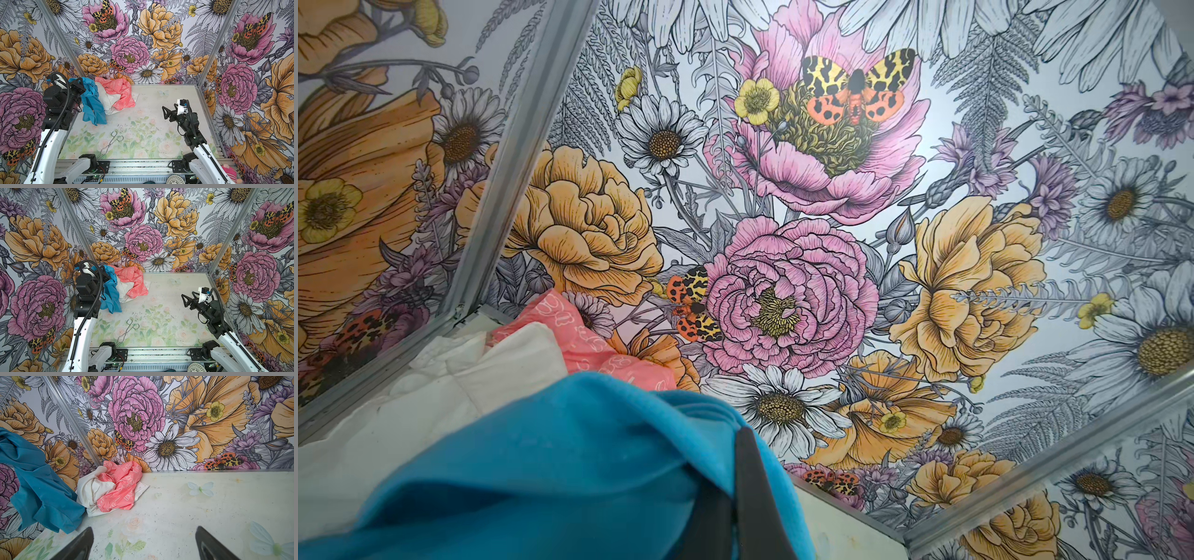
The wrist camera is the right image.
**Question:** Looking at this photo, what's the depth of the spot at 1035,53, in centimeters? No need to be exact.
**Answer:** 43 cm.

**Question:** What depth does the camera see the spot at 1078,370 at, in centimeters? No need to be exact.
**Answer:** 63 cm.

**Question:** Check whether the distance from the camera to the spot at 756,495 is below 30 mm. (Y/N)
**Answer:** N.

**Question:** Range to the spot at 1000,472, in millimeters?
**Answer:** 754 mm.

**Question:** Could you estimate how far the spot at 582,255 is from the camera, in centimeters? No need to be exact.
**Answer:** 57 cm.

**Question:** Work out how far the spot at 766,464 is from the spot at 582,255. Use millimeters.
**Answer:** 545 mm.

